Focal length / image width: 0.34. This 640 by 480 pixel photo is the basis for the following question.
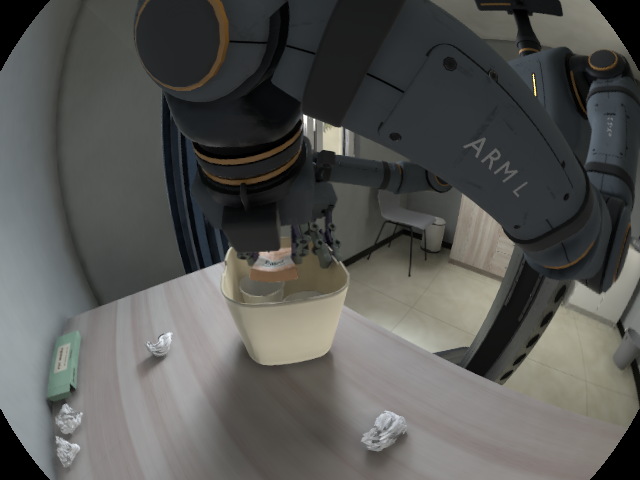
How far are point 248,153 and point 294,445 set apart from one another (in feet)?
0.906

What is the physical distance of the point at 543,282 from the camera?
344 mm

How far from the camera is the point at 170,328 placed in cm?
31.2

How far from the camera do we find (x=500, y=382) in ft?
1.516

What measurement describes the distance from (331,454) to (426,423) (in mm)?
118

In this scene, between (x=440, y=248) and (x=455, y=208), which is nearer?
(x=455, y=208)

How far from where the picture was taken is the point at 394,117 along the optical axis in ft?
0.189

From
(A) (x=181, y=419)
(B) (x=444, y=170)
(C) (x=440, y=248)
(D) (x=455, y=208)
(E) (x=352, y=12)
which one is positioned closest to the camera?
(E) (x=352, y=12)

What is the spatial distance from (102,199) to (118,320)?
43.5 cm

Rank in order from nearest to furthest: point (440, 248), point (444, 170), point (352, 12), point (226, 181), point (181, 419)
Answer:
point (352, 12) → point (444, 170) → point (226, 181) → point (181, 419) → point (440, 248)

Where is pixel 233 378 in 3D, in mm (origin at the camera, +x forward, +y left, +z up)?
(243, 120, -192)

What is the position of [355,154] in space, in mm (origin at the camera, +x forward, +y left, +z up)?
(1739, -302, 727)

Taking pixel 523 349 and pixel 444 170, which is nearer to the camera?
pixel 444 170

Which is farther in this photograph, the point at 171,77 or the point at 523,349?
the point at 523,349

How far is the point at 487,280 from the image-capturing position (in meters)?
1.674

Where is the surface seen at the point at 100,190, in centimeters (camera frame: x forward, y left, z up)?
(43.0, 70.3, 15.9)

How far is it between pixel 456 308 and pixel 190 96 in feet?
5.930

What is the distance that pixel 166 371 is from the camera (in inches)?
8.98

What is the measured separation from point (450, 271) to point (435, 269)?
0.164 meters

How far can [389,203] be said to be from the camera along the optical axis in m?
2.060

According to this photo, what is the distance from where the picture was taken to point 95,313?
0.955 feet

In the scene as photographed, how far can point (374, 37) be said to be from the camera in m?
0.036

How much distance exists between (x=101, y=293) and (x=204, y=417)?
720 millimetres
